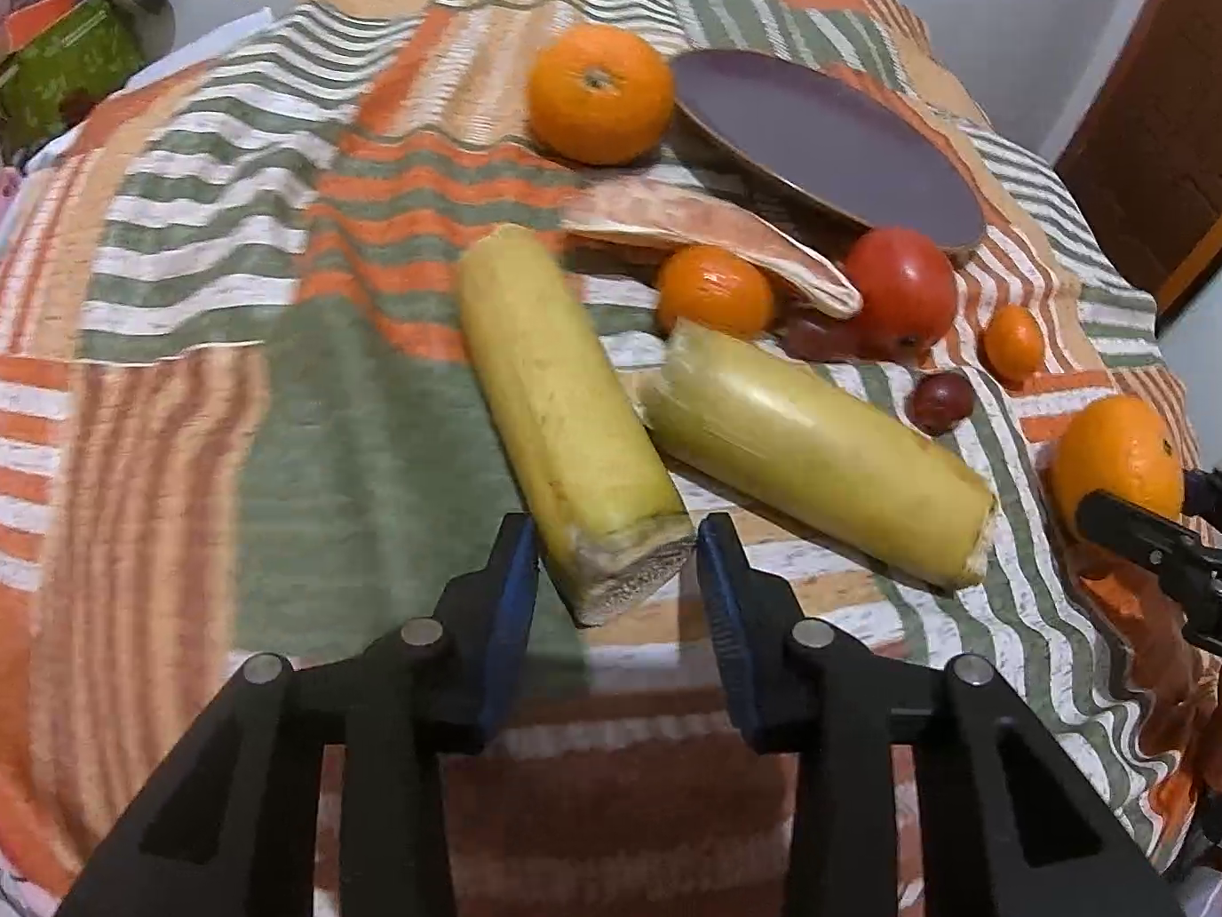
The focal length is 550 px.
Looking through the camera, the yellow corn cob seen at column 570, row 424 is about 115 mm away.
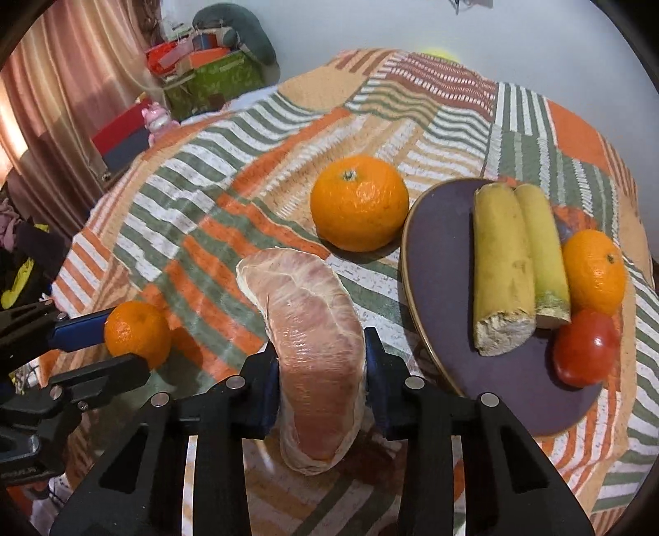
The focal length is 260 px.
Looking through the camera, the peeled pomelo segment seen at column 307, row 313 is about 102 mm away.
